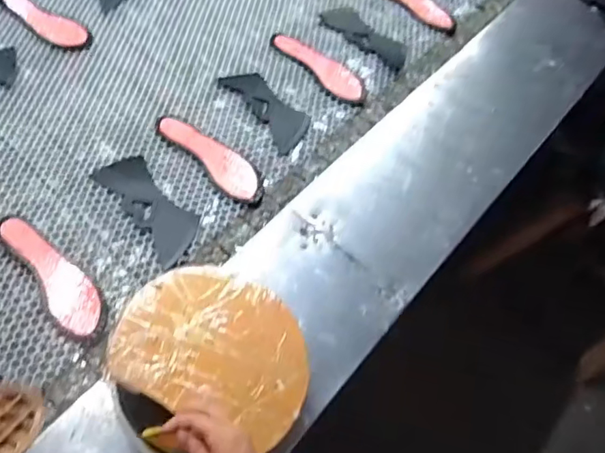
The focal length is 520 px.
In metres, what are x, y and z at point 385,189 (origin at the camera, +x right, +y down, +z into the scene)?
(0.134, -0.066, 0.919)

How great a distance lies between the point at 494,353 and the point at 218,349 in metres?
1.099

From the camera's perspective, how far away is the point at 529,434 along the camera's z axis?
1.491 metres

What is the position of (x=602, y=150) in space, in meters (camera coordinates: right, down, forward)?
(0.679, -0.180, 1.328)

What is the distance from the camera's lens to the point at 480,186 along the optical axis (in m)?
0.972

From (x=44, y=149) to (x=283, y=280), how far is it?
470 millimetres

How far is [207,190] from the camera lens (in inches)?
34.22

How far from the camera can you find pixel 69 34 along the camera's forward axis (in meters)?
0.976

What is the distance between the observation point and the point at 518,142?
102.1 centimetres

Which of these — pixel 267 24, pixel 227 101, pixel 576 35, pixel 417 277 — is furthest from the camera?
pixel 576 35

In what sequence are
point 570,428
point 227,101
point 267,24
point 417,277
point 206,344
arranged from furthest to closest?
1. point 570,428
2. point 267,24
3. point 227,101
4. point 417,277
5. point 206,344

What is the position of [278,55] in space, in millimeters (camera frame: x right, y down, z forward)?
(-52, -352, 1060)

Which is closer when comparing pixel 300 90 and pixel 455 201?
pixel 455 201

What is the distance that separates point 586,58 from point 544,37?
0.307 ft

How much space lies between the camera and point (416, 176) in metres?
0.941

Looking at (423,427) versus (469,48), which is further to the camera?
(423,427)

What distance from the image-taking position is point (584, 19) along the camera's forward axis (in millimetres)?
1265

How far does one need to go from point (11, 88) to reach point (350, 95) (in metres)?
0.647

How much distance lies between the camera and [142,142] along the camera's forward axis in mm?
886

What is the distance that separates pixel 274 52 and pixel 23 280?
0.655 m

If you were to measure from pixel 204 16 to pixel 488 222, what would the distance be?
97.0 centimetres

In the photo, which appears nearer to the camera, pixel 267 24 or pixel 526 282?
pixel 267 24

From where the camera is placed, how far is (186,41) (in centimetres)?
103.1
